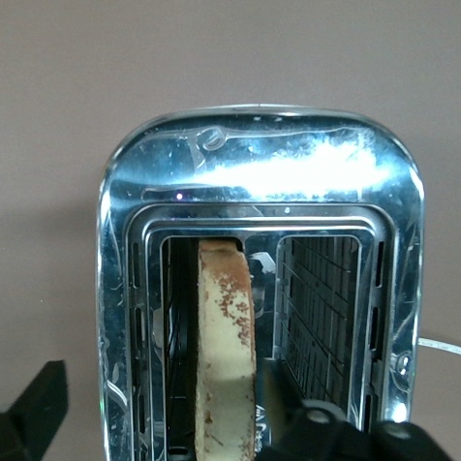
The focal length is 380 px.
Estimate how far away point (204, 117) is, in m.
0.163
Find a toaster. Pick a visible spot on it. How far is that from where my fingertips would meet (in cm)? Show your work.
Where the fingertips would meet: at (164, 370), depth ≈ 16.4 cm
Toaster: at (315, 191), depth ≈ 16.1 cm
Forward = object depth - fingertip depth = 16.1 - 16.4 = -0.3 cm
Right of the fingertips ≈ 6.5 cm
Down from the fingertips ≈ -7.8 cm
Total distance = √(forward² + right² + down²) = √((-0.3)² + 6.5² + (-7.8)²) = 10.2 cm
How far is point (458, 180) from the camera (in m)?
0.336
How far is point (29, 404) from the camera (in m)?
0.119
